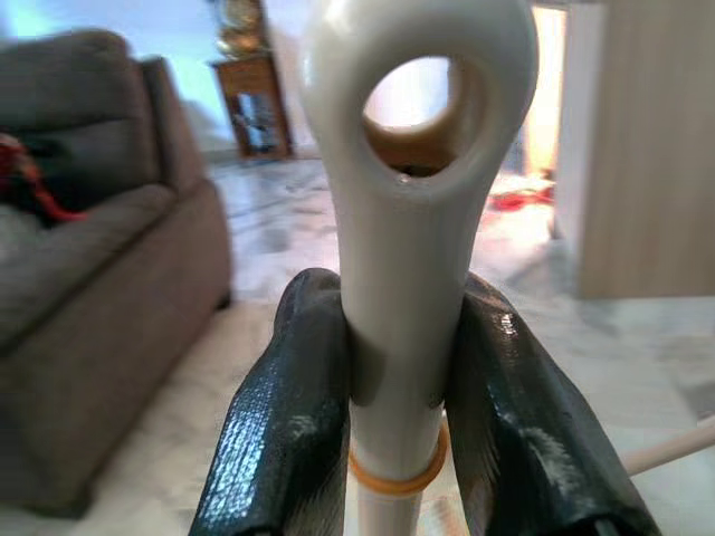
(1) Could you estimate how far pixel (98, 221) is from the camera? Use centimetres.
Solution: 96.0 centimetres
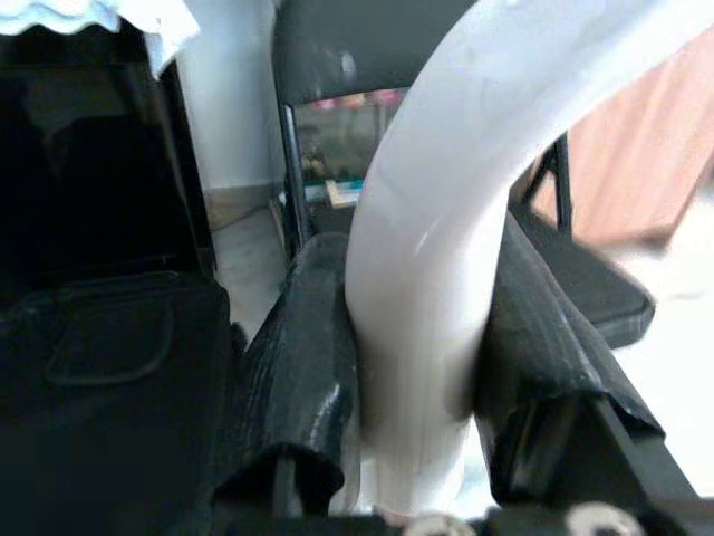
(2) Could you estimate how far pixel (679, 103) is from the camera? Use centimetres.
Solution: 102.9 centimetres
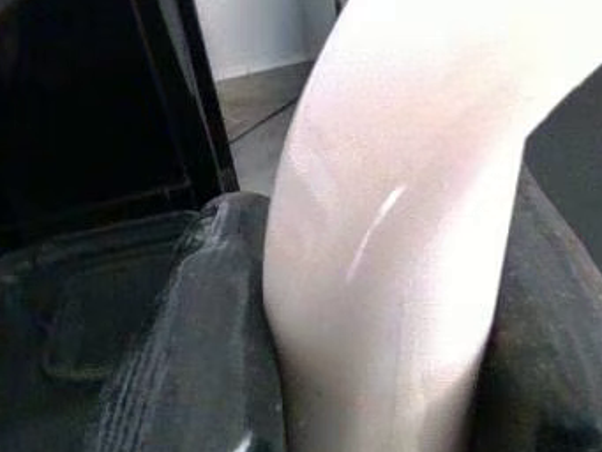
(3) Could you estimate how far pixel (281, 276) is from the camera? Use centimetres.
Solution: 6.2 centimetres
